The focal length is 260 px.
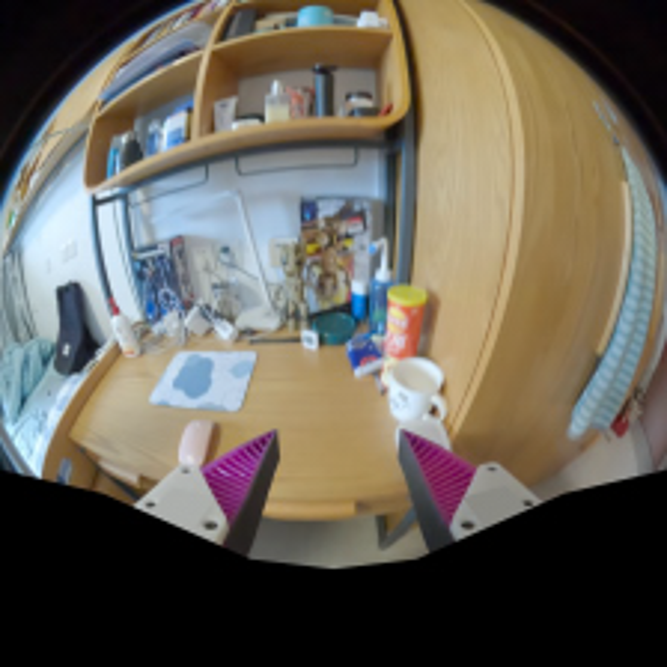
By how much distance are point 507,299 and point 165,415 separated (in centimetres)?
67.7

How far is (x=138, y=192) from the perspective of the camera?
0.62 meters

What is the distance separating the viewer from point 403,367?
0.49 metres

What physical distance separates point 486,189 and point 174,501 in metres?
0.42

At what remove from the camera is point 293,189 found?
687 millimetres

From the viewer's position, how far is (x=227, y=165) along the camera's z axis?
2.065 ft

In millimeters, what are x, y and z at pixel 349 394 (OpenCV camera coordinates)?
(34, 134, 553)

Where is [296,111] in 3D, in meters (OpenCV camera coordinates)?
(-0.090, -0.526, 0.442)

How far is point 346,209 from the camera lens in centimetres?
65.5

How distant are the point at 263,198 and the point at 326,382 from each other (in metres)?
0.57

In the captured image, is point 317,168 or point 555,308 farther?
point 317,168

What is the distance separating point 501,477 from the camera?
3.12 inches

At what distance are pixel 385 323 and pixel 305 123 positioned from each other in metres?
0.54

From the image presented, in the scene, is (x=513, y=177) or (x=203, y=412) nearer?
(x=513, y=177)

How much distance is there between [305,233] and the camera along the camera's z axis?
0.69 metres

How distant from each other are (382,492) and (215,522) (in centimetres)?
37.4

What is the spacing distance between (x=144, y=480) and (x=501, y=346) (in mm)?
672

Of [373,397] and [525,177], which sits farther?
[373,397]

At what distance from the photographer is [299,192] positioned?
0.69 metres

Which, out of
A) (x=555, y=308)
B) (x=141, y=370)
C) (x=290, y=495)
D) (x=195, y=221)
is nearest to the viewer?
(x=555, y=308)

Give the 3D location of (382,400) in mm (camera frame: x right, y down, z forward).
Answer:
(103, 143, 533)

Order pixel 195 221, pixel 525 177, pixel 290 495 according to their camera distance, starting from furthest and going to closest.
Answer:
1. pixel 195 221
2. pixel 290 495
3. pixel 525 177

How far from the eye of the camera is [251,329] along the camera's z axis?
2.506 feet
